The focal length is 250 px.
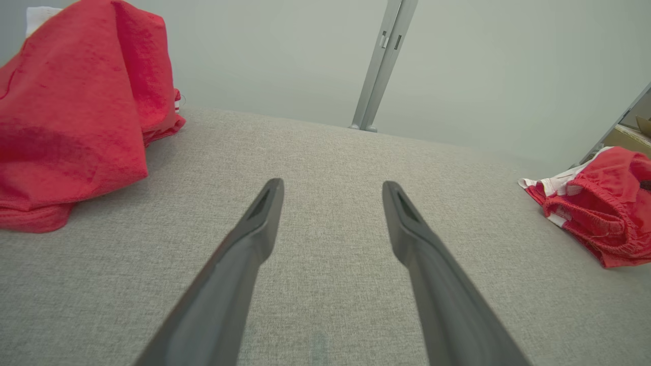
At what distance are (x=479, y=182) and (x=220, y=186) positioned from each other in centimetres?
33.2

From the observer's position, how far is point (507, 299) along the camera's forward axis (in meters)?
0.202

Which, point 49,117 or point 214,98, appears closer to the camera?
point 49,117

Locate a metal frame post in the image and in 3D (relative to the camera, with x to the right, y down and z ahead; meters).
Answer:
(381,61), at (0.142, -0.285, 0.609)

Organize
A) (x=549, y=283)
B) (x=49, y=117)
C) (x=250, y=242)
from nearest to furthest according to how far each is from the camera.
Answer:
(x=250, y=242) < (x=49, y=117) < (x=549, y=283)

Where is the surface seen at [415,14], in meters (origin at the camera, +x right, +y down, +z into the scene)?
(0.208, -0.372, 0.554)

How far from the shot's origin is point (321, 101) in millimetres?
637

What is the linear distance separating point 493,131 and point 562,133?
0.888ft

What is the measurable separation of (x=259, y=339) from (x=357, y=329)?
0.063 metres

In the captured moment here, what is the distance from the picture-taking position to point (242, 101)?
22.69 inches

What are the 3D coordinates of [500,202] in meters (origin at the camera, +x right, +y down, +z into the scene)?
(0.226, 0.033, 0.313)

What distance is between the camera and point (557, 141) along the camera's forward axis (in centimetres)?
83.0

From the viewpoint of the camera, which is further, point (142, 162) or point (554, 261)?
point (554, 261)

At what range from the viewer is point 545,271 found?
23.5 cm

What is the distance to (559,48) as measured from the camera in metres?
0.632

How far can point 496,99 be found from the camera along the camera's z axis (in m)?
0.719

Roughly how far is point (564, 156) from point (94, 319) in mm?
1275

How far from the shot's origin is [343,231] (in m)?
0.219
